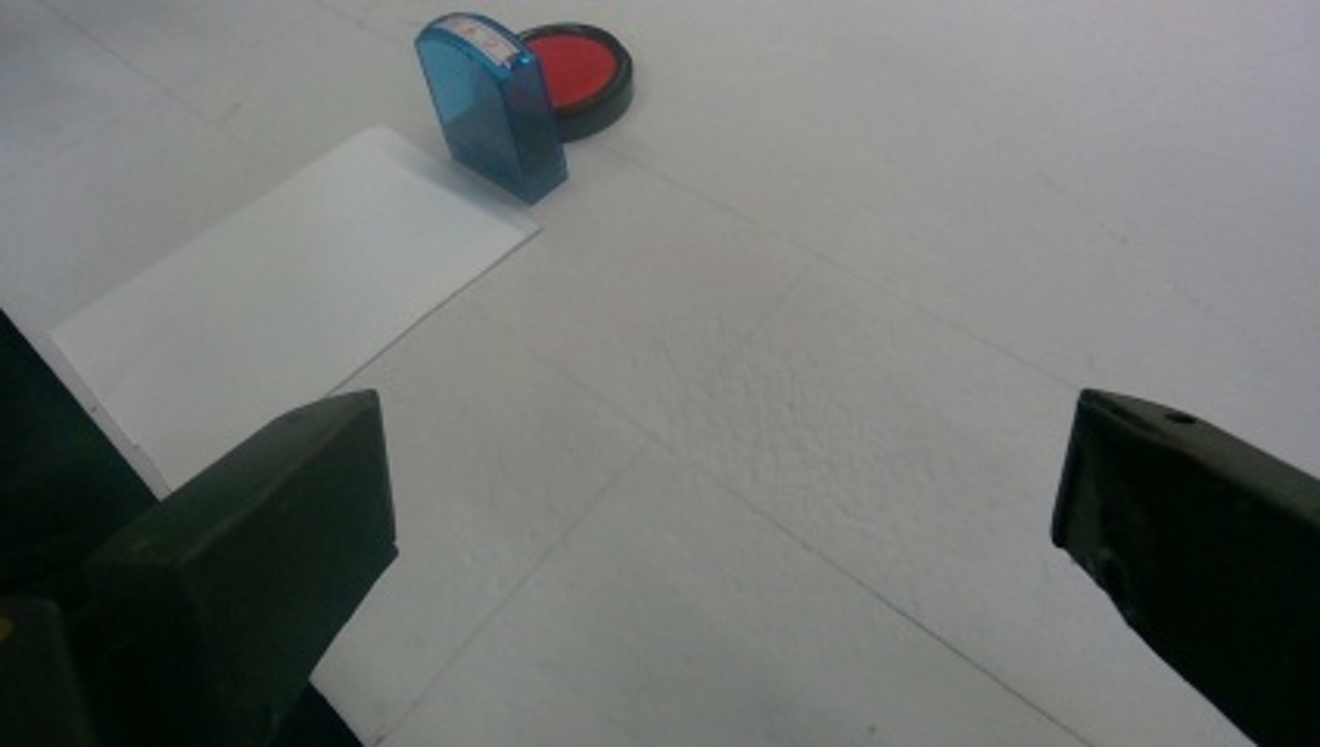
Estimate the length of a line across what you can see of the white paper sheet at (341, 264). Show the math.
Physical span ≈ 14.7 cm
Opposite edges: (111, 411), (468, 184)
Apparent span = sqrt((468 - 111)^2 + (411 - 184)^2) = 423 px
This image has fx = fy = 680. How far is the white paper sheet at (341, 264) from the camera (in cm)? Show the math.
Distance = focal length * physical span / apparent span = 680 * 14.7 / 423 = 23.6 cm
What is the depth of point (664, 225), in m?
0.254
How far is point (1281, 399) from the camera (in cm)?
20.0
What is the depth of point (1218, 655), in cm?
7.0
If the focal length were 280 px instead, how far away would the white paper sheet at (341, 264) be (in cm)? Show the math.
Distance = focal length * physical span / apparent span = 280 * 14.7 / 423 = 9.7 cm
